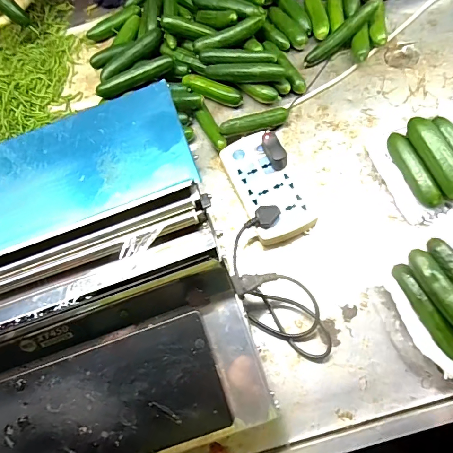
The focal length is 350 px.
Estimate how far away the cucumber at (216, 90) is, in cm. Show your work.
Opposite edges: (181, 79), (242, 101)
True size ≈ 12.1 cm
Size in the image = √((242 - 181)² + (101 - 79)²) = 65 px
Distance = focal length · true size / size in the image = 350 · 12.1 / 65 = 65.2 cm
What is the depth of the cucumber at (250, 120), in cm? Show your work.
Opposite edges: (219, 131), (289, 114)
True size ≈ 12.4 cm
Size in the image = √((289 - 219)² + (131 - 114)²) = 72 px
Distance = focal length · true size / size in the image = 350 · 12.4 / 72 = 60.3 cm
